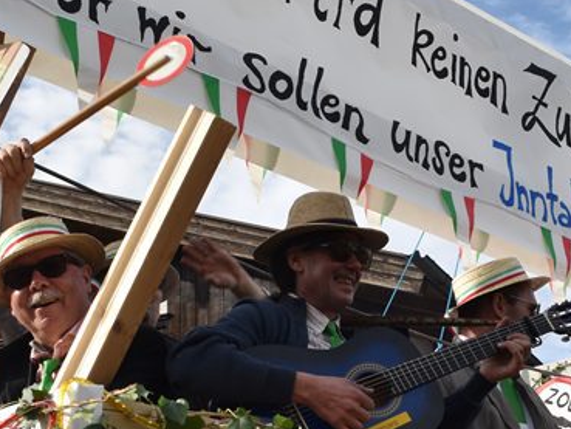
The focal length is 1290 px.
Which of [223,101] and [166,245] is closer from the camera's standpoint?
[166,245]

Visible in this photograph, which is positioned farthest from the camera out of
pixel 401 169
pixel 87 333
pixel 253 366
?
pixel 401 169

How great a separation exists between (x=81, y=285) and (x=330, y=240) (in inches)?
30.5

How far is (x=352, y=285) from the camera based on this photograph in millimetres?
3909

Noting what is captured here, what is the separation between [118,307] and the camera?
2556 mm

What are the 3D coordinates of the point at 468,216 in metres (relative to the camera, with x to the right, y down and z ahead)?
(0.74, 0.01, 5.22)

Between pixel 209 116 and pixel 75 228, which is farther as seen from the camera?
pixel 75 228

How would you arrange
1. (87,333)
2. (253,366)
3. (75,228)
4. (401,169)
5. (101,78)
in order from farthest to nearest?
(75,228), (401,169), (101,78), (253,366), (87,333)

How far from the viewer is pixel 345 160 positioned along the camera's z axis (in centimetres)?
479

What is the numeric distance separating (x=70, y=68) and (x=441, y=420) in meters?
1.56

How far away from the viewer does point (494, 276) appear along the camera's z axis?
14.7ft

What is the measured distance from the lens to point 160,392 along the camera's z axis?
139 inches

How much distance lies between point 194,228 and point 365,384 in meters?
9.70

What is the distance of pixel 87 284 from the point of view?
12.2 ft

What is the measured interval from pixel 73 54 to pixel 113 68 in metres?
0.15

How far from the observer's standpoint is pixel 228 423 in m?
2.51

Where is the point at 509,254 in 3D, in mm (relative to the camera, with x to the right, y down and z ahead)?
(980, 174, 5576)

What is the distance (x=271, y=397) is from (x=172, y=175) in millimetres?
712

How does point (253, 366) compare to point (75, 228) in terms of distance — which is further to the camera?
point (75, 228)

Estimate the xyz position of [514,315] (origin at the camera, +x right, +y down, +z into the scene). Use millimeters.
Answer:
(800, 350, 4447)

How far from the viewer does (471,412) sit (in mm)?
3537

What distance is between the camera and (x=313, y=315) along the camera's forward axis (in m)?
3.88

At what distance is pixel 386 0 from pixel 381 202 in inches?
33.1
